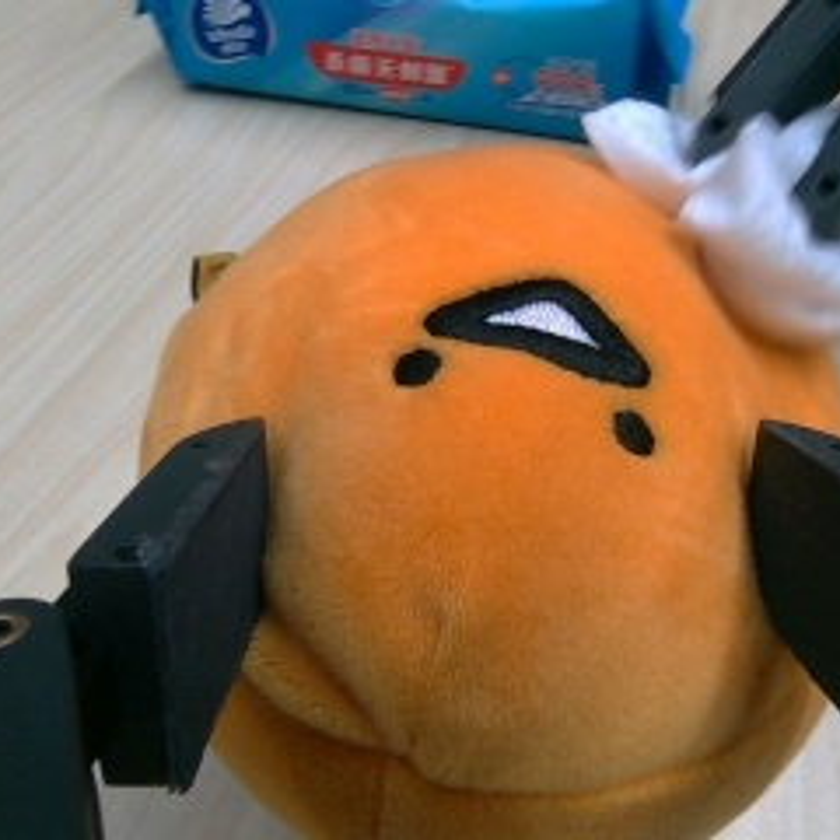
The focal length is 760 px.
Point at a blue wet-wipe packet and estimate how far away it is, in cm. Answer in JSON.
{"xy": [435, 43], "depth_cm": 27.5}
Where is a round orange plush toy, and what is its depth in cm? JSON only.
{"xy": [488, 509], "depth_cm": 8.2}
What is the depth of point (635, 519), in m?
0.084
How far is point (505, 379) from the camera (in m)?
0.089
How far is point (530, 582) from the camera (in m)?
0.080
